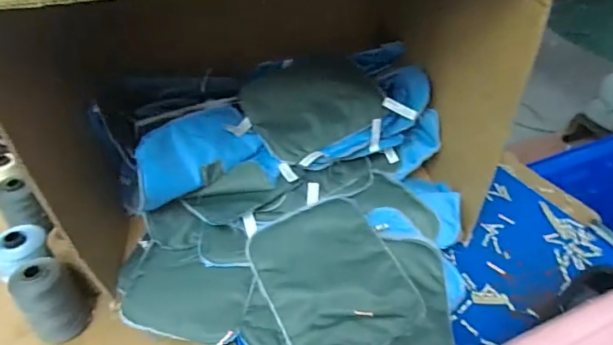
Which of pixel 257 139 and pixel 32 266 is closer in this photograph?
pixel 32 266

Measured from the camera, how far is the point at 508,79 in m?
0.50

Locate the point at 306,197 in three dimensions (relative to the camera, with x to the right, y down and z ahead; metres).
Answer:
(0.000, 0.039, 0.647)

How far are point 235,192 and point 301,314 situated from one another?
21.5 cm

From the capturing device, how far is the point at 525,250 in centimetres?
64.7

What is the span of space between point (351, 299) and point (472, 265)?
0.21 metres

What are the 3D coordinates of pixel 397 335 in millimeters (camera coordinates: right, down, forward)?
(111, 199, 508)

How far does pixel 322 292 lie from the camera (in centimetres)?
54.9

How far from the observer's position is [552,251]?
0.64 meters

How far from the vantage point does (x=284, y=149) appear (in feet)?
2.23

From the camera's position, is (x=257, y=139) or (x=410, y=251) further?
(x=257, y=139)

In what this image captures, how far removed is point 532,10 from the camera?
0.44 metres

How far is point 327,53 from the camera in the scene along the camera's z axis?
80.6 centimetres

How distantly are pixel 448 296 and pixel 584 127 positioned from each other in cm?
191.4

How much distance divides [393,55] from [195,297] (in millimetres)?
545

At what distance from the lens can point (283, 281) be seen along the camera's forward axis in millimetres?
563

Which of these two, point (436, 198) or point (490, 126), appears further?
point (436, 198)

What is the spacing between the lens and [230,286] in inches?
23.12

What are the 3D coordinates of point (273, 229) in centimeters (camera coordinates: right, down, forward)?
(-4.7, 8.3, 60.8)

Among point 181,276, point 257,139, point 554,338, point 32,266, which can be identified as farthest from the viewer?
point 257,139

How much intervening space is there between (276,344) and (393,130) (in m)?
0.40

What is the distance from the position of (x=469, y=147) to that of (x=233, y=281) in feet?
1.28

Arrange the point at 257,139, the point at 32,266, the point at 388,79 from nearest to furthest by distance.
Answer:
the point at 32,266
the point at 257,139
the point at 388,79
